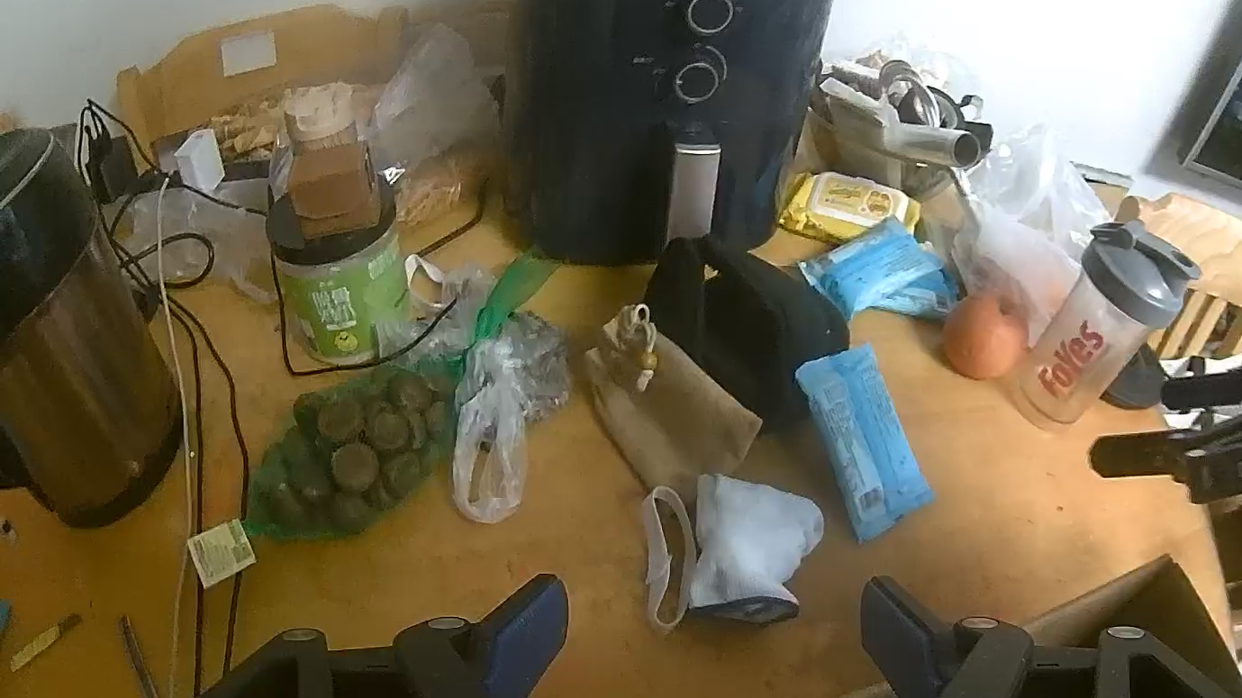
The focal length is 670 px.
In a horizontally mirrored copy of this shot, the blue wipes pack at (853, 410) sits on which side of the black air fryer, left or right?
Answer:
left
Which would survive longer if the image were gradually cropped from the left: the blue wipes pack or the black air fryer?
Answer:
the blue wipes pack
